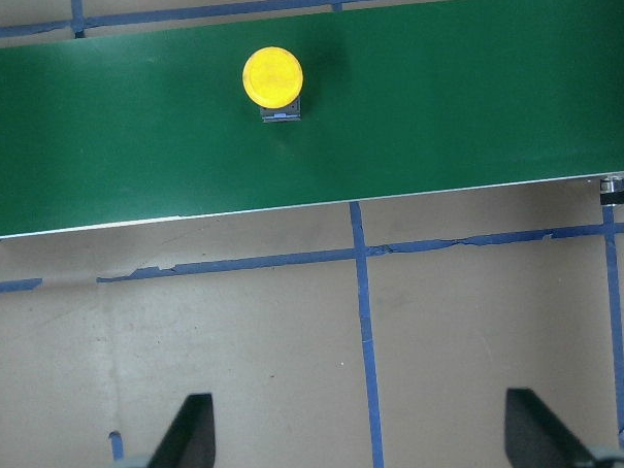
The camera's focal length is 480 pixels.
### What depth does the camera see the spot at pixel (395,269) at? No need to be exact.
453 millimeters

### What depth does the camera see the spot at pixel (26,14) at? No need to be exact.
446 millimeters

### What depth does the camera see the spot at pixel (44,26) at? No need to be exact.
447 millimeters

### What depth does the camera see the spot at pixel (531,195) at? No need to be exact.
448 millimeters

